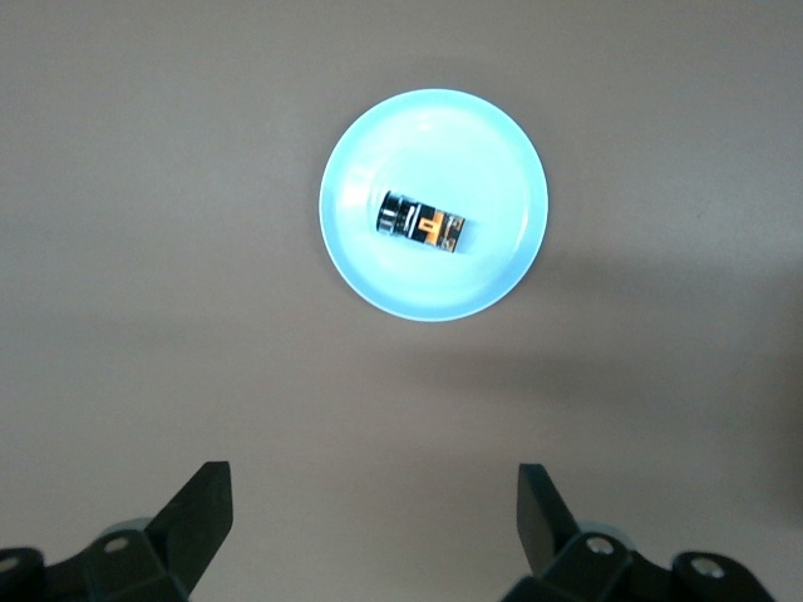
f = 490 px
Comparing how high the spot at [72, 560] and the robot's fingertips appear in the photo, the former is lower.
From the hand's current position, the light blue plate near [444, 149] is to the right.
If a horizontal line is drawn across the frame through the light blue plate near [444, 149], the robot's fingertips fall below it.
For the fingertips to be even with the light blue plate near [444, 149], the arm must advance 25.2 centimetres.
